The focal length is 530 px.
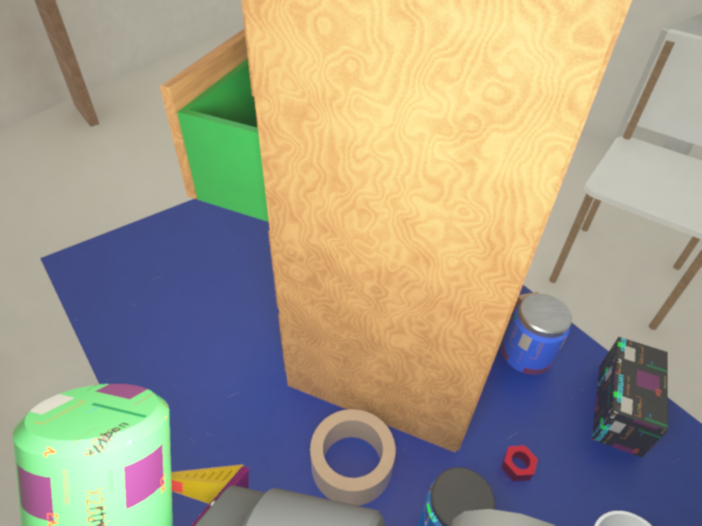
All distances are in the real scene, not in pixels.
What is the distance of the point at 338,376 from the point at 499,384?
25.7 centimetres

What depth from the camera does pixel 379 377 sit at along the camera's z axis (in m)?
0.663

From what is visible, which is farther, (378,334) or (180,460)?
(180,460)

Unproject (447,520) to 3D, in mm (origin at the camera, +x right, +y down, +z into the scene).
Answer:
(96, 257, 526)

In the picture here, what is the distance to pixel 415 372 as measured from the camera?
624 mm

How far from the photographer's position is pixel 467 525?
0.884 ft

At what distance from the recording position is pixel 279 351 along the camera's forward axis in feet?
2.692

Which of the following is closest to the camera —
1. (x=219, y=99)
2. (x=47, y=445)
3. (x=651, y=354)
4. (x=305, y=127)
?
(x=47, y=445)

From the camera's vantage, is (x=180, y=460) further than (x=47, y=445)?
Yes

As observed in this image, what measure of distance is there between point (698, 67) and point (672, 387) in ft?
3.449

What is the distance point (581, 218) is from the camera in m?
1.826

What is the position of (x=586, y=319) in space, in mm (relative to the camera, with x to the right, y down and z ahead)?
(868, 209, 1939)

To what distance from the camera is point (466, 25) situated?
342mm

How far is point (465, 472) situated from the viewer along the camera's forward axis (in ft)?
1.840

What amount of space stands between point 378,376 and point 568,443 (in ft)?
0.958

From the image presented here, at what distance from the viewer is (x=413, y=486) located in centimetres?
67.9

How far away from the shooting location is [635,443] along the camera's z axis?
698 mm

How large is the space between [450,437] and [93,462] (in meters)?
0.511

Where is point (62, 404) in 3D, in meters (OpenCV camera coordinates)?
(-0.168, 0.083, 0.308)

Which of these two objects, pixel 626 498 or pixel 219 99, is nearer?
pixel 219 99

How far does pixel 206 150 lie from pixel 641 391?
623mm

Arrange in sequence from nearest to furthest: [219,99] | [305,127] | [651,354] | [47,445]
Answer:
1. [47,445]
2. [305,127]
3. [219,99]
4. [651,354]

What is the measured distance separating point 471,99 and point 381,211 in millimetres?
138
